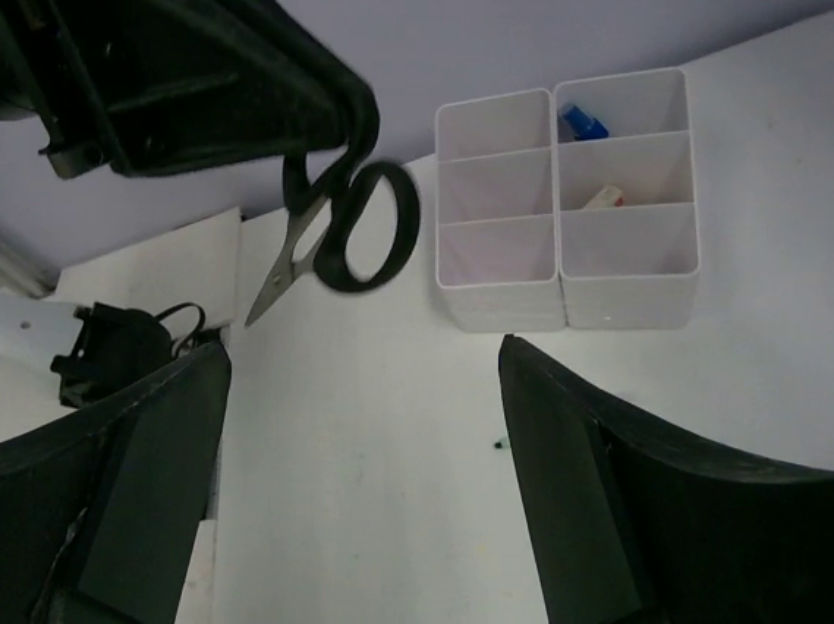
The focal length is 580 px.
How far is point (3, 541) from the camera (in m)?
0.06
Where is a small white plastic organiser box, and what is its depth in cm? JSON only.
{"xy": [529, 261], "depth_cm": 46.7}
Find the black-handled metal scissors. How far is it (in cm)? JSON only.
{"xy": [327, 261], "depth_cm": 17.4}
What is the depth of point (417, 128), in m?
0.67
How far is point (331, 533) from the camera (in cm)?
43.7
